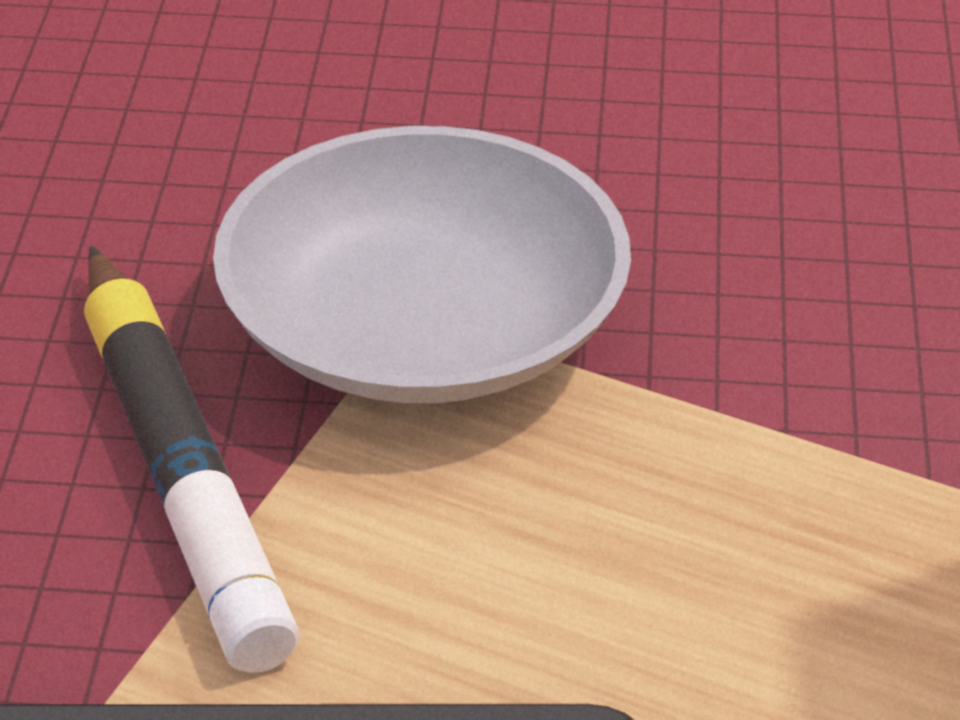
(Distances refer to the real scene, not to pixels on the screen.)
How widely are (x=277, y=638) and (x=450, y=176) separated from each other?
131 mm

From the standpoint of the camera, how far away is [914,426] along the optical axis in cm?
46.1

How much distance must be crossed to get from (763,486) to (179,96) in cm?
17.7

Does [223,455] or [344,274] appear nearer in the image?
[223,455]

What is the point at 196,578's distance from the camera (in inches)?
16.45

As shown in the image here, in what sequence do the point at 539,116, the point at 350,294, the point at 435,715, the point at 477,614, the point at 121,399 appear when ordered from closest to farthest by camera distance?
the point at 435,715
the point at 477,614
the point at 121,399
the point at 350,294
the point at 539,116

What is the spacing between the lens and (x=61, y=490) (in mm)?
446

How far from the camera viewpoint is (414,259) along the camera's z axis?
49.2 centimetres

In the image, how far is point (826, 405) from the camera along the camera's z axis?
466mm

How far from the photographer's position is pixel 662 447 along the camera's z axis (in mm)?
456

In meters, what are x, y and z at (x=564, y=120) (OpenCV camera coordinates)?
(0.019, -0.055, 0.538)

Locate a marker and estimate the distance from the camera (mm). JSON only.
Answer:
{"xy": [189, 474], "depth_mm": 430}

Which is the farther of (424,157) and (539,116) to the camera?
(539,116)

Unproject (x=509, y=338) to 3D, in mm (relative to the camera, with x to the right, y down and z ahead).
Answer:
(6, -4, 473)

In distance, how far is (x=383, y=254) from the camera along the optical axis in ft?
1.619

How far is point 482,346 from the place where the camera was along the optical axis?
472mm

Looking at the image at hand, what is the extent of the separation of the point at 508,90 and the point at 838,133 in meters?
0.076

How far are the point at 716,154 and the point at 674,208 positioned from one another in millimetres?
23
